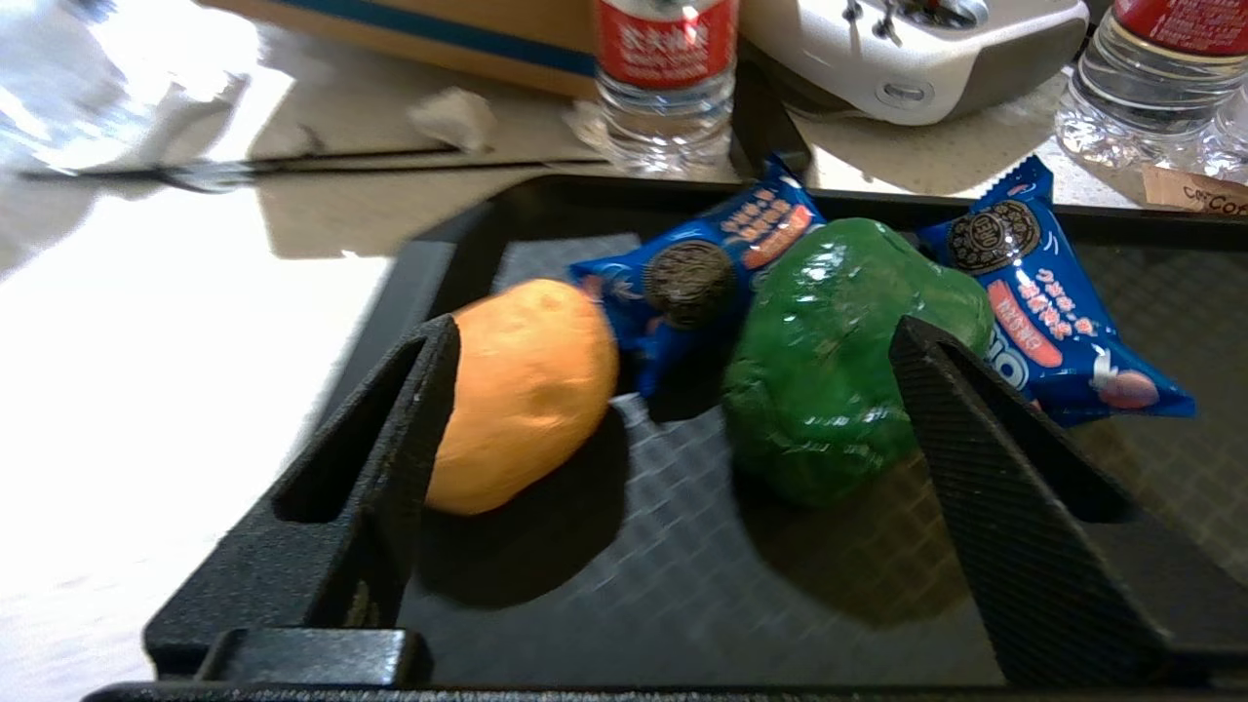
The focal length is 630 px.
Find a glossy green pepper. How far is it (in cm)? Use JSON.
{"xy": [821, 435], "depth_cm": 18.3}
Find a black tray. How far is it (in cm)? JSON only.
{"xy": [643, 576], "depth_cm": 21.1}
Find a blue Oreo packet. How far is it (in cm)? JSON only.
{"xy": [1059, 354], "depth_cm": 21.0}
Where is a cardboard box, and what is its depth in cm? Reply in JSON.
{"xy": [518, 42], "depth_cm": 35.7}
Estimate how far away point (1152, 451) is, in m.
0.227
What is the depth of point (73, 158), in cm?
39.0
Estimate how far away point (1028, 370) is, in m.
0.214
